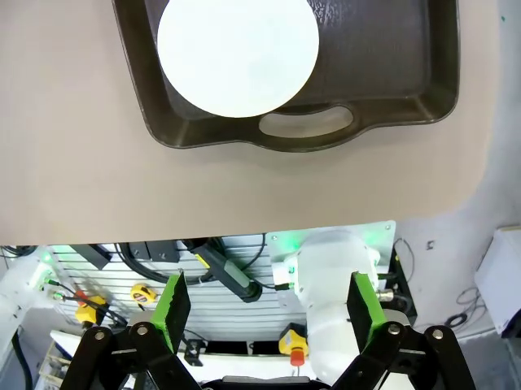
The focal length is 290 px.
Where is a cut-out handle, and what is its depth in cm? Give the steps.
Location: (305, 123)
Edge pixels: (260, 128), (353, 118)
Size in the image = √((353 - 260)² + (128 - 118)²) = 94 px
Real size ≈ 8.5 cm
Distance = focal length · real size / size in the image = 290 · 8.5 / 94 = 26.2 cm
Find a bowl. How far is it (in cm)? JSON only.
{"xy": [238, 57], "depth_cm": 18.6}
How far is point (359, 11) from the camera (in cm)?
20.3
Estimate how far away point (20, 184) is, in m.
0.335
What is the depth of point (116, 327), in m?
0.739
